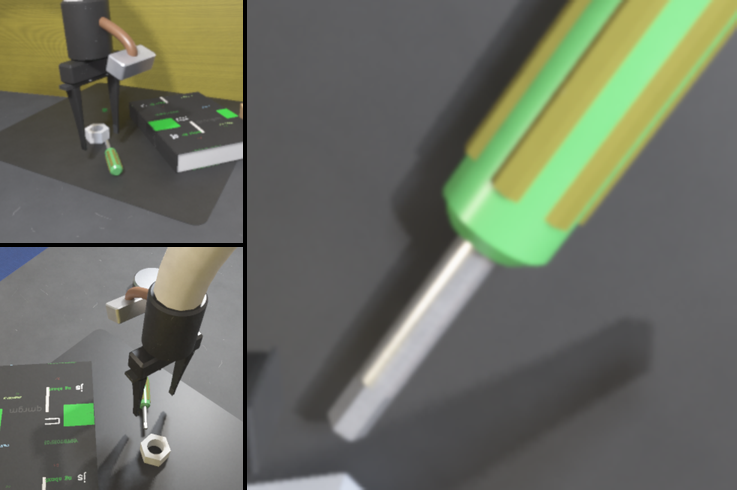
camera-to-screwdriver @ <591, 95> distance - 141 millimetres
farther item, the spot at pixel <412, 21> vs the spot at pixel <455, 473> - the spot at pixel <455, 473>
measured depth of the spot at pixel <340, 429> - 170 millimetres
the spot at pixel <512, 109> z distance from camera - 148 millimetres
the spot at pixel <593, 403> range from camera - 180 millimetres
